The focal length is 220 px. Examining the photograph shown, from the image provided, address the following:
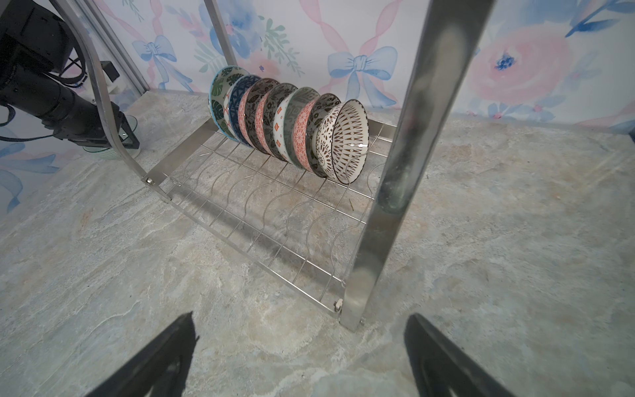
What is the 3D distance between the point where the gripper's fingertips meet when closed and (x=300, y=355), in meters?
0.211

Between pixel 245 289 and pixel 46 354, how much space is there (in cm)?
28.0

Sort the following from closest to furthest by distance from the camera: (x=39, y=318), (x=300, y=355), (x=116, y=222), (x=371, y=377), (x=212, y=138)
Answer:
(x=371, y=377) < (x=300, y=355) < (x=39, y=318) < (x=116, y=222) < (x=212, y=138)

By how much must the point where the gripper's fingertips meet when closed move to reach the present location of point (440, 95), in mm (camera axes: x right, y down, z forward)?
(61, -92, 1)

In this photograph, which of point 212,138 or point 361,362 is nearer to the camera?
point 361,362

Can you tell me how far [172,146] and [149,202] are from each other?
15.2cm

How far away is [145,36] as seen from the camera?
0.597m

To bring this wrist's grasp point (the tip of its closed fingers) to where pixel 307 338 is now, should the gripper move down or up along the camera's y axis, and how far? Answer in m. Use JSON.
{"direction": "down", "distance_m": 0.111}

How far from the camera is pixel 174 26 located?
0.550m

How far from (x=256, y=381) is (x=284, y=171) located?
0.304m

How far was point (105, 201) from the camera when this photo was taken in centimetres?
44.8

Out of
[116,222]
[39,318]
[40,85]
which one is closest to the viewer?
[40,85]

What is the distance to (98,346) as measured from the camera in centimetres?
29.9

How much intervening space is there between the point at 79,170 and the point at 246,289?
0.512 metres

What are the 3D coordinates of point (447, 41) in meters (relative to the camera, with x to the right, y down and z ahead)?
(0.054, -0.054, 0.081)

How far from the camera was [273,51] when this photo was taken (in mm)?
517

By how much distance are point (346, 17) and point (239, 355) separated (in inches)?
21.72

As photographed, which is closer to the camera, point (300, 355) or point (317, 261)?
point (300, 355)

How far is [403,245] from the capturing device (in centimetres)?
32.1

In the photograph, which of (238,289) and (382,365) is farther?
(238,289)

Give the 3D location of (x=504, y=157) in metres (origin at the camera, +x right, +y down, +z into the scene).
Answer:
(0.353, -0.066, 0.383)

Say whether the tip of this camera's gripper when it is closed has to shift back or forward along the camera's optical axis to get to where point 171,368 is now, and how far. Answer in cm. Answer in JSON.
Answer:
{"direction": "back", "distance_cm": 2.6}

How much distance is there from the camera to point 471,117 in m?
0.447

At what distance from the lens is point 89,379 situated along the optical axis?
27.8cm

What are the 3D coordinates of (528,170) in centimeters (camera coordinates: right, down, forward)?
(37.4, -4.2, 36.3)

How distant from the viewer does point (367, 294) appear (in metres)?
0.169

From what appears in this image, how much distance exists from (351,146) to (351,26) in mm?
236
